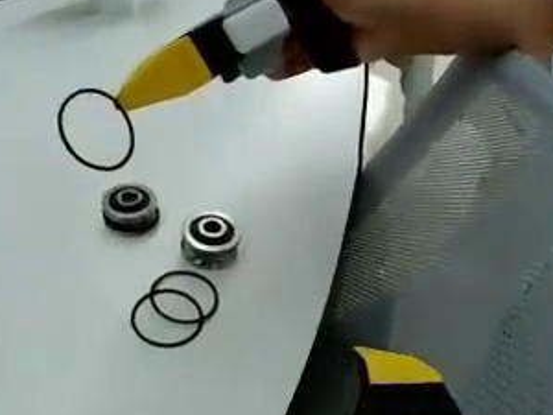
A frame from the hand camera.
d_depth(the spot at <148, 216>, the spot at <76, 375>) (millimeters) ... 88
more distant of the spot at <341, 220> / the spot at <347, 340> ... spot at <341, 220>
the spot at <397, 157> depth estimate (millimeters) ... 370
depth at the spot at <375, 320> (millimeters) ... 260
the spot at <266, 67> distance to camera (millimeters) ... 230
